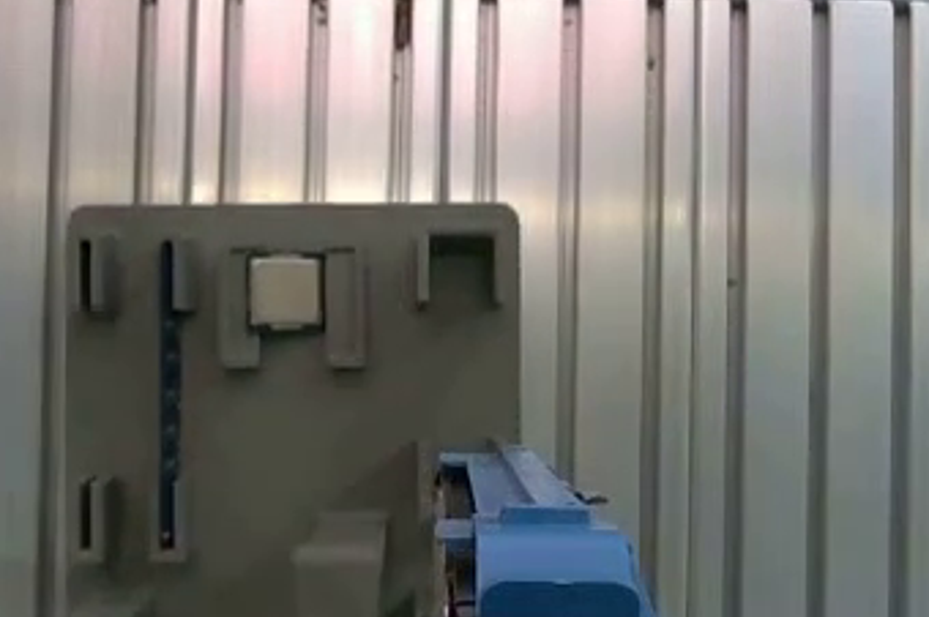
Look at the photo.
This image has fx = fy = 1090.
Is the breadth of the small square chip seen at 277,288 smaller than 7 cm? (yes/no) yes
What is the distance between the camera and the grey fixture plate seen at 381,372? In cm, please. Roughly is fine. roughly 50 cm
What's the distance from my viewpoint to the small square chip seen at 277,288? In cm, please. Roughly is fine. roughly 49 cm
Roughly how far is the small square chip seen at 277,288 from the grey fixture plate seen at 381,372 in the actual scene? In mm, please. roughly 61 mm
